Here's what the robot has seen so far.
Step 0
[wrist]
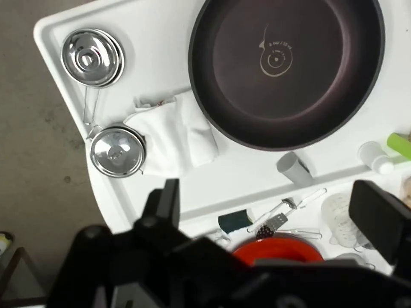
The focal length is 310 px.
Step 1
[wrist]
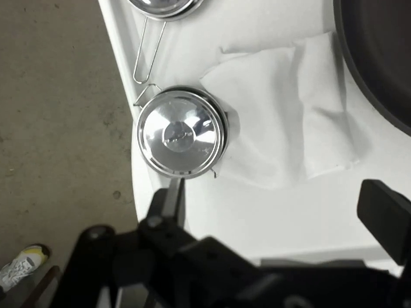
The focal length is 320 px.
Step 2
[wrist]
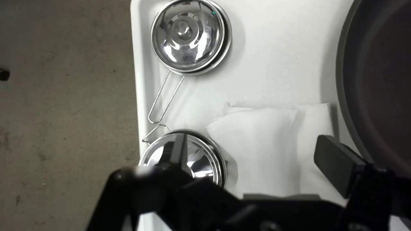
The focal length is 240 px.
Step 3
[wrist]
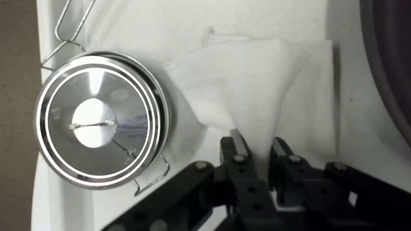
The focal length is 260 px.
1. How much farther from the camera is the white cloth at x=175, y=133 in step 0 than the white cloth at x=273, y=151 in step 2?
11.1 inches
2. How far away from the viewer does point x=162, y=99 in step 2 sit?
13.1 inches
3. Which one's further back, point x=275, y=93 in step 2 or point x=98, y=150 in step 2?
Point x=98, y=150 in step 2
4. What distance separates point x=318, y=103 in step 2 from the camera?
11.2 inches
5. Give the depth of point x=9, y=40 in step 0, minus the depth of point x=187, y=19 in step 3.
39.9 inches
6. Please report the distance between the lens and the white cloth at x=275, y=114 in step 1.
14.4 inches
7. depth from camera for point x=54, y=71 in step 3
8.1 inches
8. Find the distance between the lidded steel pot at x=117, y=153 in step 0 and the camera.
23.2 inches
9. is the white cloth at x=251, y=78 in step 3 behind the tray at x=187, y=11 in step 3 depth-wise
No
